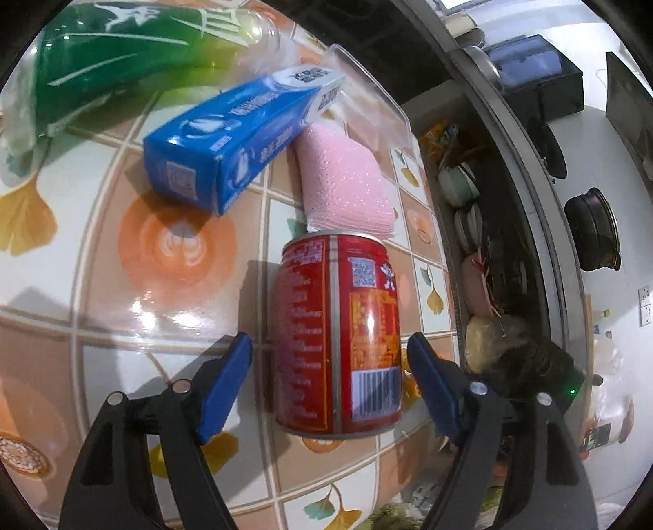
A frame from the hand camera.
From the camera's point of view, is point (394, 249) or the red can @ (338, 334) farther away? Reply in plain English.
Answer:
For the red can @ (338, 334) versus point (394, 249), the deeper object is point (394, 249).
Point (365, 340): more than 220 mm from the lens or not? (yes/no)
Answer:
No.
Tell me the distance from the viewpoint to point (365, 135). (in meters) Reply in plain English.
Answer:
Point (365, 135) sits 0.292 m from the camera.
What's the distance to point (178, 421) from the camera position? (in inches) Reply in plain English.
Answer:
In this image, the depth of point (178, 421) is roughly 2.2 in.
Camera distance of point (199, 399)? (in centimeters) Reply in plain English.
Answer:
From the lens, point (199, 399) is about 6.7 cm away.
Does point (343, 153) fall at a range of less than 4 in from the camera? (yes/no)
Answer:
No.
